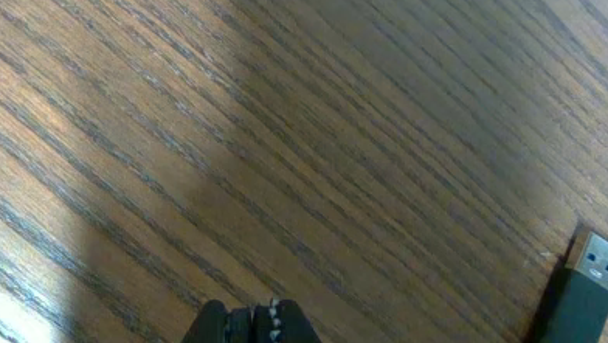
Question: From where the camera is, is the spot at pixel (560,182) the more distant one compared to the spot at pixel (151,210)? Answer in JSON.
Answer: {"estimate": true}

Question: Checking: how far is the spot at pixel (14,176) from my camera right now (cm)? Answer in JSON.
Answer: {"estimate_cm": 10.9}

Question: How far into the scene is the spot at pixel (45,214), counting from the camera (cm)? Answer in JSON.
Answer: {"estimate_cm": 11.0}

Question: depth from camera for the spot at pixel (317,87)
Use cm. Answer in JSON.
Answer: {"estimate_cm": 13.4}

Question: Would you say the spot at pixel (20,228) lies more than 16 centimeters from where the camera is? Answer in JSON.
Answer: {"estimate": false}

